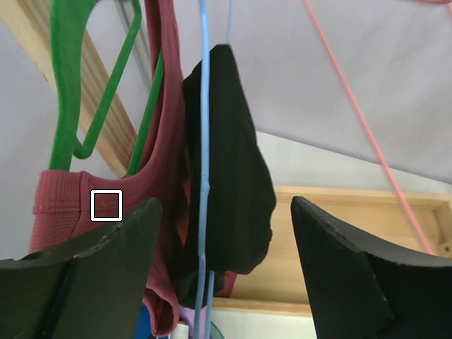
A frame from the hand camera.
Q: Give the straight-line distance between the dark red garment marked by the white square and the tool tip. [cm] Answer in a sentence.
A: The gap is 7.6 cm.
